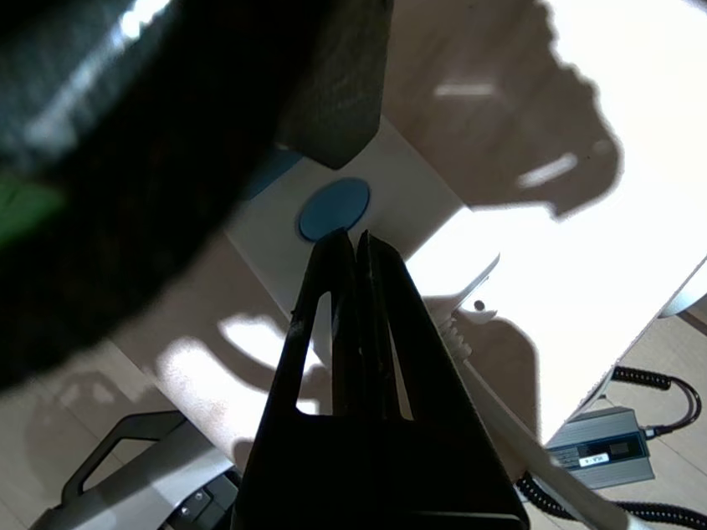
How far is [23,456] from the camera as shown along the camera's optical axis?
993 millimetres

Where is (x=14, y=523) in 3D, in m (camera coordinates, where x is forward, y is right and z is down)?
(0.992, -0.658, 0.502)

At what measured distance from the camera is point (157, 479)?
704mm

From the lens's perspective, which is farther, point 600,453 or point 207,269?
point 600,453

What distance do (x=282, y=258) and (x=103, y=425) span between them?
97.8 cm

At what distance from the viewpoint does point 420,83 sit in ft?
0.556

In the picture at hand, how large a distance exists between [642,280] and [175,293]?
13.6 centimetres

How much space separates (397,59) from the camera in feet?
0.559

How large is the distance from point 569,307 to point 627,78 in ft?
0.228

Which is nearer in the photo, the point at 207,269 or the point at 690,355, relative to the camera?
the point at 207,269

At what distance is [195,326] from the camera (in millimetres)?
165

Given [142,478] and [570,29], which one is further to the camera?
[142,478]

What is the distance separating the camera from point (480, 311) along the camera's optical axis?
0.529ft

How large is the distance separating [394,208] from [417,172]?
12mm

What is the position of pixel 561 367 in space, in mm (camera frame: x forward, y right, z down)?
(157, 57, 29)

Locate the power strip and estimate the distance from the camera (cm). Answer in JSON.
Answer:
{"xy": [405, 210], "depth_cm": 13.7}

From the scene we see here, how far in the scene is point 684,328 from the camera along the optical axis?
0.857 m

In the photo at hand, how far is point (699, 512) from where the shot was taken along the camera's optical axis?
32.21 inches
